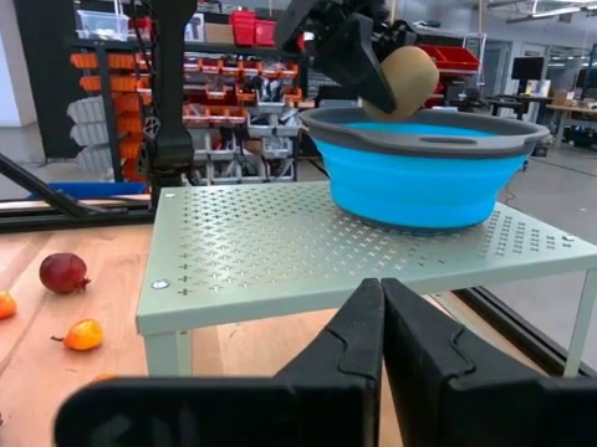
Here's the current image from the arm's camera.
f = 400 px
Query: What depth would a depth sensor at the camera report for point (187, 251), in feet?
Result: ~0.9 ft
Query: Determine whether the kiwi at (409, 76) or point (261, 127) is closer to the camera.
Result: The kiwi at (409, 76)
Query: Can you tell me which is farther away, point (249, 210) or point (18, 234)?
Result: Point (18, 234)
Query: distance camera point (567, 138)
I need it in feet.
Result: ~18.9 ft
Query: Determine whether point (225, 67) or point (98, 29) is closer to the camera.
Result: Point (225, 67)
